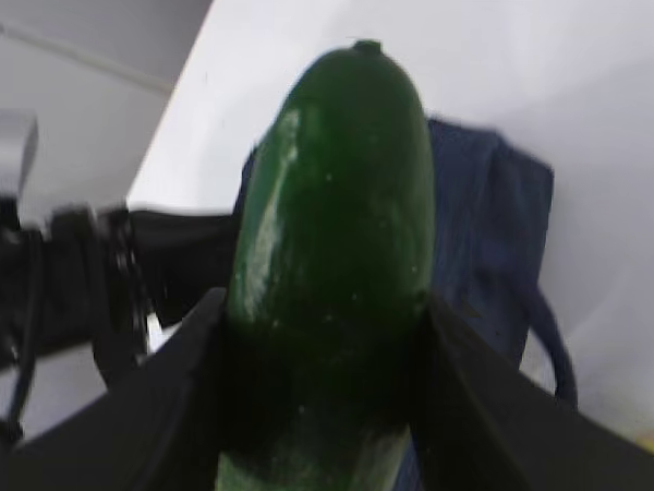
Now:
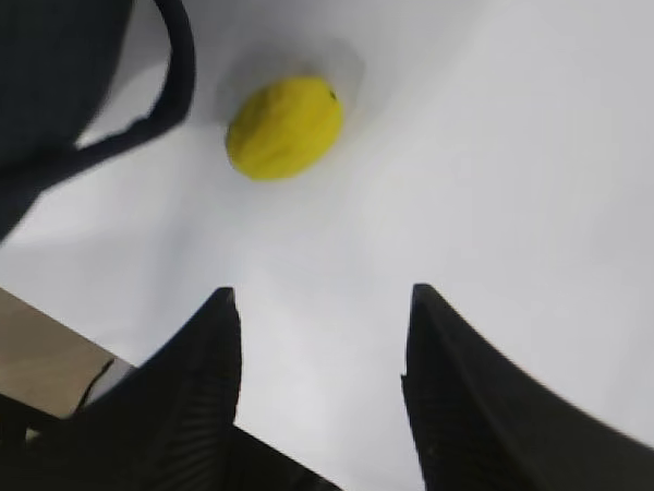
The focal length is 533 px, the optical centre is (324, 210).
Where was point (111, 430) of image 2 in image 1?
on the gripper
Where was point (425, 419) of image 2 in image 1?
on the gripper
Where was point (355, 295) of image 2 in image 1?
out of view
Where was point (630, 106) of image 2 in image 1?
out of view
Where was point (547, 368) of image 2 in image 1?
out of view
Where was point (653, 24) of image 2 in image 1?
out of view
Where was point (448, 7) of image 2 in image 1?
out of view
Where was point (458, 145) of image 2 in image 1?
out of view
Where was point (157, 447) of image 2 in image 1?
on the gripper
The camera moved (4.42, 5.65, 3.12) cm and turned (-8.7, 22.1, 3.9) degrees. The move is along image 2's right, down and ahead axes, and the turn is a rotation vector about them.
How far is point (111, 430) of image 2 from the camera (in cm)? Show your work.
Same point in image 1: it moves with the camera, so can't triangulate
Depth: about 6.8 cm
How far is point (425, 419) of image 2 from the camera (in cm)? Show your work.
Same point in image 1: it moves with the camera, so can't triangulate
Depth: about 10.1 cm
